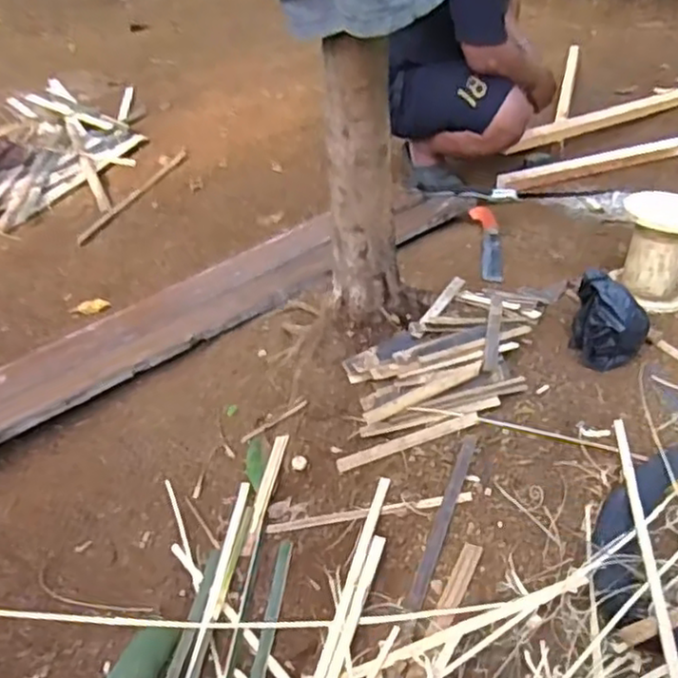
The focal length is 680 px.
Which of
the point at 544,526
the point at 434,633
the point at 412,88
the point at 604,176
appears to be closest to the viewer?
the point at 434,633

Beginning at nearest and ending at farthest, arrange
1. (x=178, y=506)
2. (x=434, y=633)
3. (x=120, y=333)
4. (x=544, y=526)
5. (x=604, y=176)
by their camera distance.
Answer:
1. (x=434, y=633)
2. (x=544, y=526)
3. (x=178, y=506)
4. (x=120, y=333)
5. (x=604, y=176)

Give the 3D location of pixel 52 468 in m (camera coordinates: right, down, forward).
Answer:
(-0.521, 0.251, 1.302)

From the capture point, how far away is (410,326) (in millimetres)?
1299

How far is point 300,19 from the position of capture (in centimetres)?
103.5

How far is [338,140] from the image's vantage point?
1.145 metres

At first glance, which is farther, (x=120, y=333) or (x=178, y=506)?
(x=120, y=333)

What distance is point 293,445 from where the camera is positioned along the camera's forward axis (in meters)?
1.195

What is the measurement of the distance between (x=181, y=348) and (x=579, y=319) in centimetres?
83.6

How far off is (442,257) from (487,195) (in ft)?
1.546

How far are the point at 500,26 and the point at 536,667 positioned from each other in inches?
65.26

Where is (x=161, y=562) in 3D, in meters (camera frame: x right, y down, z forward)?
(-0.279, 0.361, 1.068)

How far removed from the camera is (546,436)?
1121mm

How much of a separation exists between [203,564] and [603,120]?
2.245m

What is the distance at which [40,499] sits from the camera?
49.05 inches

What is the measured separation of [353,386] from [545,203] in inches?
42.11

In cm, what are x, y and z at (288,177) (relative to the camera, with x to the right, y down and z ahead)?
(-15.3, -52.7, 252.4)

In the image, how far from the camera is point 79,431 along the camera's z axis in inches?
54.47

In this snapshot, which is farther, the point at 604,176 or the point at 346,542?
the point at 604,176

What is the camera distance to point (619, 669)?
0.804m

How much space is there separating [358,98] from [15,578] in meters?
0.929

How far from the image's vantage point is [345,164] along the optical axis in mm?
1162
